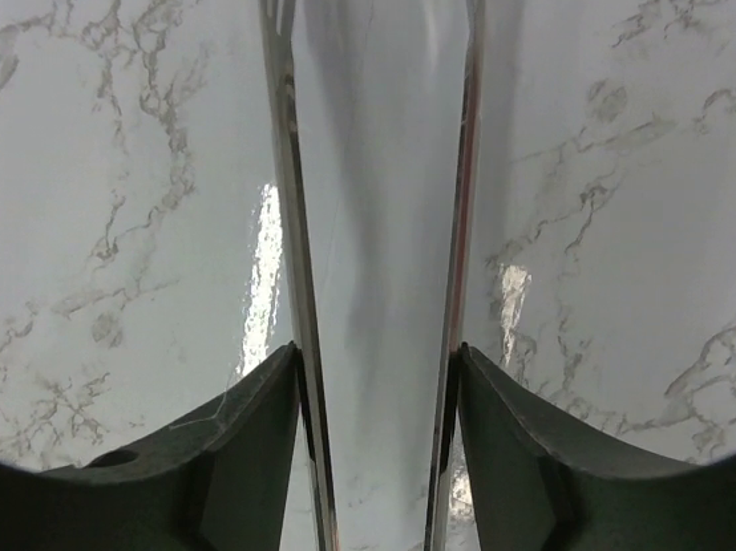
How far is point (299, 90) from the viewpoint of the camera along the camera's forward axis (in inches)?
7.00

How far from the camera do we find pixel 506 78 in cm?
16.9

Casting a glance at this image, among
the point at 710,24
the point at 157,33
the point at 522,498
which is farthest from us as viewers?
the point at 157,33

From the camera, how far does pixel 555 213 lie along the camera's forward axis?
17.2 centimetres

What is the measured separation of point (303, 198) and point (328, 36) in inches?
2.14

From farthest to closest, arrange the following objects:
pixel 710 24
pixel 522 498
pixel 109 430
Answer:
1. pixel 109 430
2. pixel 710 24
3. pixel 522 498

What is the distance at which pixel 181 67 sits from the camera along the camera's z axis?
182 mm

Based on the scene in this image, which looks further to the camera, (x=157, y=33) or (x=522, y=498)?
(x=157, y=33)

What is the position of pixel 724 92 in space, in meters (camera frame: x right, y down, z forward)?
(0.113, -0.058, 0.161)

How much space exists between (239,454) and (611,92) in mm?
156

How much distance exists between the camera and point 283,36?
0.578ft

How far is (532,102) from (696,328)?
0.094 metres

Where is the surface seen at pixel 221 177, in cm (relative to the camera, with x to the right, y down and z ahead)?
(-5.1, -3.5, 18.5)

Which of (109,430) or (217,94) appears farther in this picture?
(109,430)

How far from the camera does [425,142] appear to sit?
175mm

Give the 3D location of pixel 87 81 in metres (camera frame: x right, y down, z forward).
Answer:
(-0.099, -0.069, 0.187)

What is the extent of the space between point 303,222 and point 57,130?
9.6 centimetres

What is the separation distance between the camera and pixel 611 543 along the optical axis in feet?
0.174

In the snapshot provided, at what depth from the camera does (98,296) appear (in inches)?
7.73

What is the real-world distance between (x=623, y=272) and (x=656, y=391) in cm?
4.3

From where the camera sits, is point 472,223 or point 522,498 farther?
point 472,223

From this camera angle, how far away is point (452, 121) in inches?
6.80

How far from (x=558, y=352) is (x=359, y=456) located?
81mm
